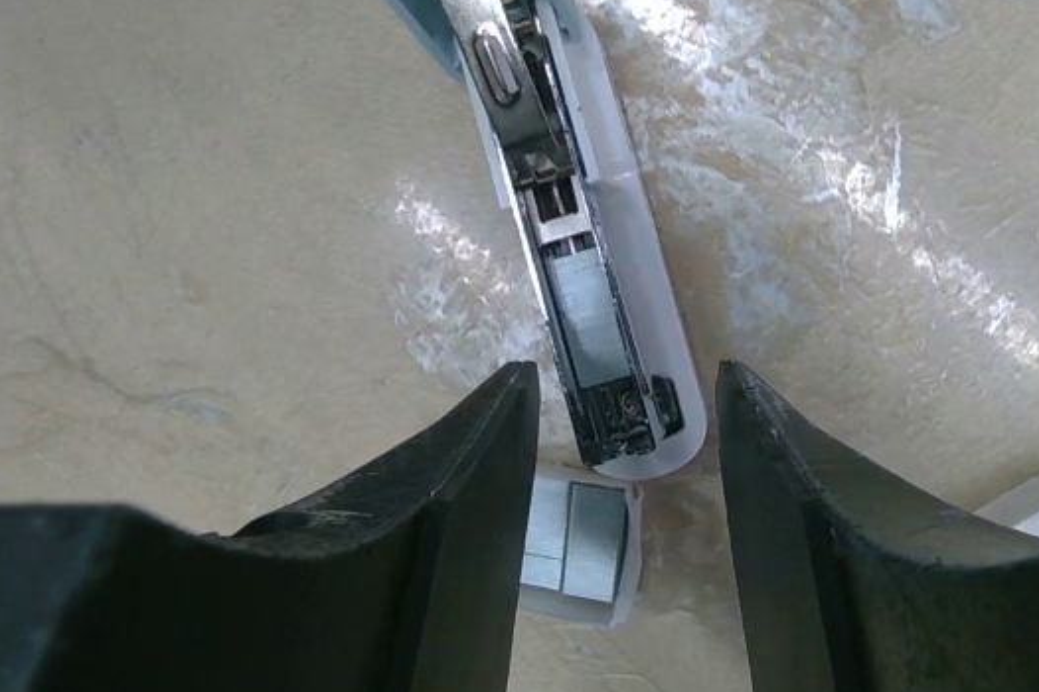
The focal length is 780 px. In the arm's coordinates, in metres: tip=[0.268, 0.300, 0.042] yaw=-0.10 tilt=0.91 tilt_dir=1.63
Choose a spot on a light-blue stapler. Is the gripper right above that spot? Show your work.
Light-blue stapler: pixel (546, 196)
Where the gripper would land: (631, 377)
Gap right in the image: about -0.017 m
Gap up in the image: about 0.037 m
Image right, in the arm's axes = (cos(yaw), sin(yaw)) = (cos(-0.10), sin(-0.10)) = (0.995, -0.100)
Image up, in the arm's axes = (-sin(yaw), cos(yaw)) = (0.100, 0.995)
Move = gap right * image right + gap up * image up = -0.017 * (0.995, -0.100) + 0.037 * (0.100, 0.995) = (-0.013, 0.039) m
Goal = tip + move = (0.268, 0.300) + (-0.013, 0.039) = (0.255, 0.339) m
Distance to move = sqrt((-0.013)^2 + 0.039^2) = 0.041 m
Lined up (within 0.02 m)? 0.041 >= 0.02, so no
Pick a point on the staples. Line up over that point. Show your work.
Staples: pixel (577, 536)
Where the gripper would land: (631, 377)
Gap right in the image: about -0.016 m
Gap up in the image: about -0.038 m
Image right, in the arm's axes = (cos(yaw), sin(yaw)) = (cos(-0.10), sin(-0.10)) = (0.995, -0.100)
Image up, in the arm's axes = (-sin(yaw), cos(yaw)) = (0.100, 0.995)
Move = gap right * image right + gap up * image up = -0.016 * (0.995, -0.100) + (-0.038) * (0.100, 0.995) = (-0.020, -0.036) m
Goal = tip + move = (0.268, 0.300) + (-0.020, -0.036) = (0.248, 0.264) m
Distance to move = sqrt((-0.020)^2 + (-0.036)^2) = 0.041 m
Lined up already (within 0.02 m)? 0.041 >= 0.02, so no
